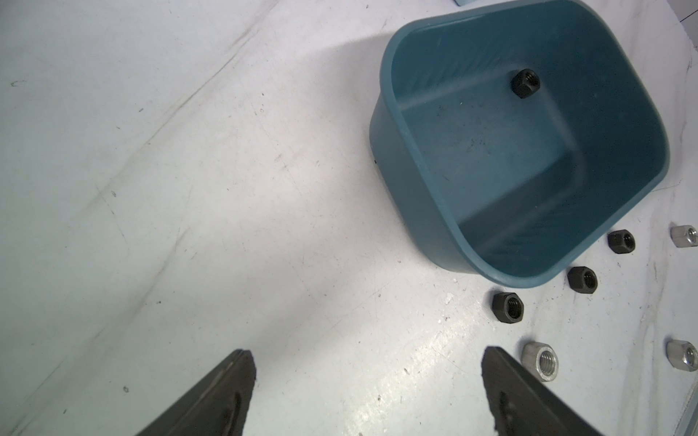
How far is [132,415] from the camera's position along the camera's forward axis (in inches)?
4.88

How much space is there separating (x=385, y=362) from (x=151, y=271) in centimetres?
15.2

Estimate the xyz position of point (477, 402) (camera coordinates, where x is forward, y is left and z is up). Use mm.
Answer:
(181, -89, -128)

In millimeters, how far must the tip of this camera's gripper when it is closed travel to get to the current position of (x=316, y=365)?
74

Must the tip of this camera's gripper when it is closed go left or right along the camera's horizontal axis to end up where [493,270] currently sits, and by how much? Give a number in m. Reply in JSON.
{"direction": "right", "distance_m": 0.068}

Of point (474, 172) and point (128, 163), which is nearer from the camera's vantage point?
point (128, 163)

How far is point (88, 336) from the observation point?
0.410 ft

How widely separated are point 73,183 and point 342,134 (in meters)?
0.161

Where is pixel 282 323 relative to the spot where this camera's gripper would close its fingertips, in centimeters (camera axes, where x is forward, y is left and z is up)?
(5.7, 4.7, -1.2)

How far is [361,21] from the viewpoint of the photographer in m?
0.215

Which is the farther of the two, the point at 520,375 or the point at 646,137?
the point at 646,137

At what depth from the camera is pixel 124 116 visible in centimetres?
14.9

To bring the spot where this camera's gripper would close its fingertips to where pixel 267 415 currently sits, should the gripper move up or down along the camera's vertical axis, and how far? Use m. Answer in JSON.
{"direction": "down", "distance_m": 0.057}

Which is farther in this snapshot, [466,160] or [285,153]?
[466,160]

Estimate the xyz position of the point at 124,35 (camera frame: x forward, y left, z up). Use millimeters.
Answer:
(158, 151, 111)

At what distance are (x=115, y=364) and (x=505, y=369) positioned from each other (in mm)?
181

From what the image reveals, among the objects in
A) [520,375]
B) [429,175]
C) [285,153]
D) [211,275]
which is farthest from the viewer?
[285,153]

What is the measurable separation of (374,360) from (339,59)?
0.712ft

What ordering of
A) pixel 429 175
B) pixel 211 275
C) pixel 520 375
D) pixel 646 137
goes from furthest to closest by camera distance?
1. pixel 646 137
2. pixel 211 275
3. pixel 429 175
4. pixel 520 375

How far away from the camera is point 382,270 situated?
17.8cm

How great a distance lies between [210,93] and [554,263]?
0.238m

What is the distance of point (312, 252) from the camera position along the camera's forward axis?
166 mm

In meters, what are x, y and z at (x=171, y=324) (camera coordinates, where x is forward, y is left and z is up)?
(0.136, 0.104, -0.055)

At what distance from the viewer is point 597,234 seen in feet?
0.514

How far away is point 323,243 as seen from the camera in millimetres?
170

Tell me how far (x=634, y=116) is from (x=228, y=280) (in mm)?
345

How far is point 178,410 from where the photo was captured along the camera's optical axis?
0.233 ft
